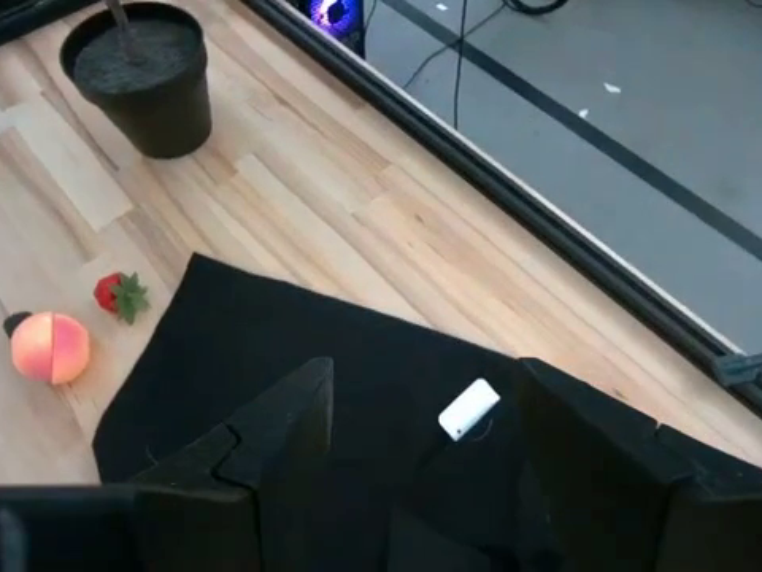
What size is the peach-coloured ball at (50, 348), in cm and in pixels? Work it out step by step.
Actual size ≈ 5.1 cm
Edge pixels: (50, 312), (50, 382)
Size in pixels = 382 - 312 = 70 px
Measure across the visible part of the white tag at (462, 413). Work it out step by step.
Actual size ≈ 4.8 cm
Edge pixels: (446, 430), (490, 386)
Size in pixels = sqrt((490 - 446)^2 + (430 - 386)^2) = 62 px
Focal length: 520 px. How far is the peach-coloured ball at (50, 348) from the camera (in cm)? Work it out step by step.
Distance from the camera = focal length * actual size / size in pixels = 520 * 5.1 / 70 = 37.9 cm
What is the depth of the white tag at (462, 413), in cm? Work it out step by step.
Distance from the camera = focal length * actual size / size in pixels = 520 * 4.8 / 62 = 40.3 cm
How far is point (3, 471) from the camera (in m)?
0.37
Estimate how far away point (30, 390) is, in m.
0.40
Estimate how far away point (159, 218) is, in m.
0.48
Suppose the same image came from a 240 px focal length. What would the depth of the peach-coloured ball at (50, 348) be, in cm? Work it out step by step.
Distance from the camera = focal length * actual size / size in pixels = 240 * 5.1 / 70 = 17.5 cm
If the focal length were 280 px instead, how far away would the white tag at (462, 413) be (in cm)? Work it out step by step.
Distance from the camera = focal length * actual size / size in pixels = 280 * 4.8 / 62 = 21.7 cm
